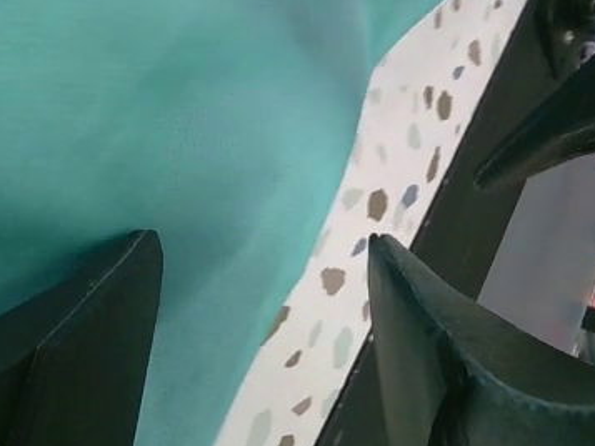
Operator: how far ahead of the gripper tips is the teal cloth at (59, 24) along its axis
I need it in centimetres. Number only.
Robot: 2.0
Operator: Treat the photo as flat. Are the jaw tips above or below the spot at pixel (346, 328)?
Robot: above
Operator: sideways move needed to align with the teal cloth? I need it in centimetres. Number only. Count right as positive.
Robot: -3.8
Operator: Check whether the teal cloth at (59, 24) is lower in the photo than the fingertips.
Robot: no
